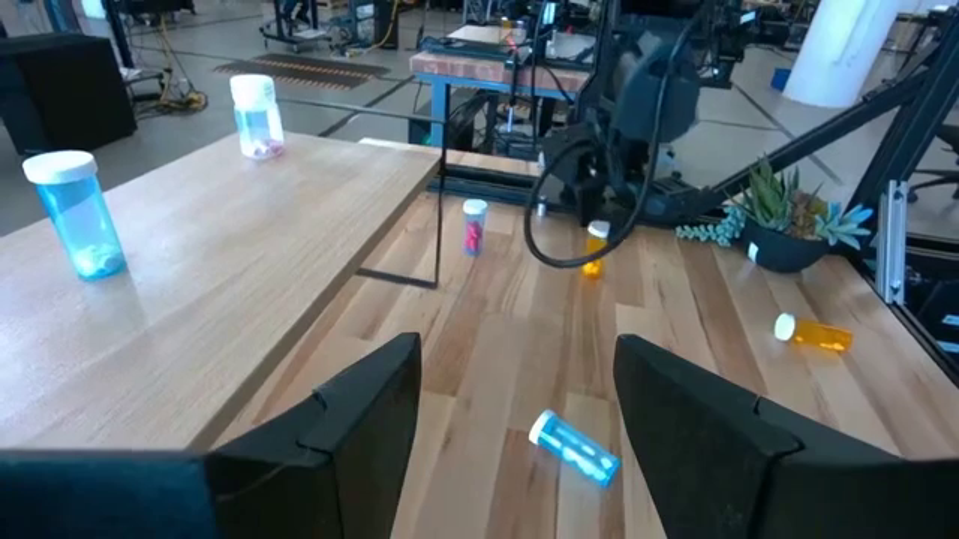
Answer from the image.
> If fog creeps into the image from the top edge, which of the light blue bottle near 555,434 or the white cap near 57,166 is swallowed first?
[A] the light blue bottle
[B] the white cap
[B] the white cap
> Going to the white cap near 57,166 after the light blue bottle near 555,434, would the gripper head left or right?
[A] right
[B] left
[B] left
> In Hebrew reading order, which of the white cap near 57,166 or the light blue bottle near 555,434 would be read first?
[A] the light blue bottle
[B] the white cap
[A] the light blue bottle
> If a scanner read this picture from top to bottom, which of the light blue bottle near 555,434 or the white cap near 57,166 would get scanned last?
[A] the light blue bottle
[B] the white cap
[A] the light blue bottle
